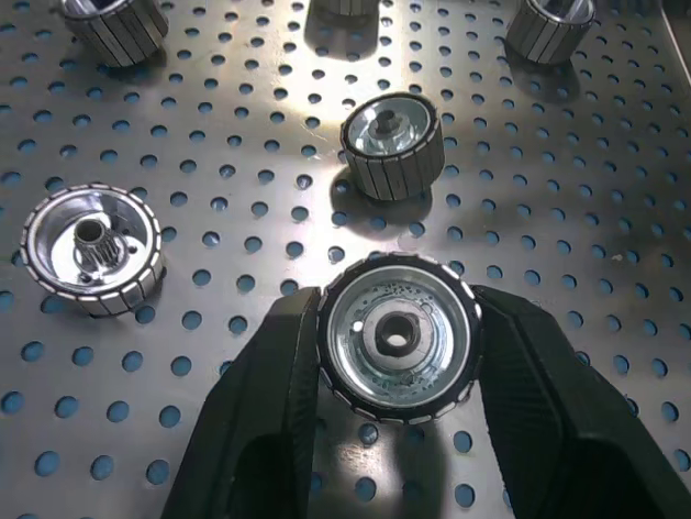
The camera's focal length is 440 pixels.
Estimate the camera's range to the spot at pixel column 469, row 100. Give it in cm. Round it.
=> I'd estimate 20 cm.
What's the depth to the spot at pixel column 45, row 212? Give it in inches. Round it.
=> Its depth is about 5 in.
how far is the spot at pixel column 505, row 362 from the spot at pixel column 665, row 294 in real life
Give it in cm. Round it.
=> It comes to 12 cm.
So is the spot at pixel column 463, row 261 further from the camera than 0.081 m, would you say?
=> Yes.
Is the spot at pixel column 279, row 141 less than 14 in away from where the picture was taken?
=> Yes.
